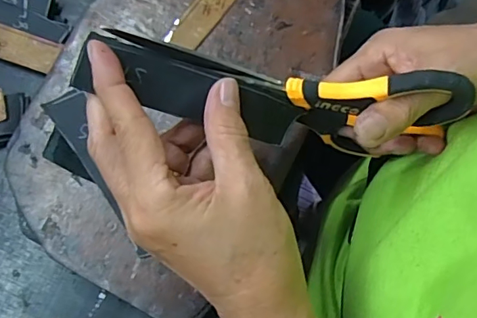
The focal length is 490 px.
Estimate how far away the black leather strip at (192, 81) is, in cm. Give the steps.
Edge pixels: (79, 53), (299, 117)
True size ≈ 11.9 cm
Size in the image = sqrt((299 - 79)^2 + (117 - 53)^2) = 229 px
Distance from the camera = focal length * true size / size in the image = 490 * 11.9 / 229 = 25.5 cm
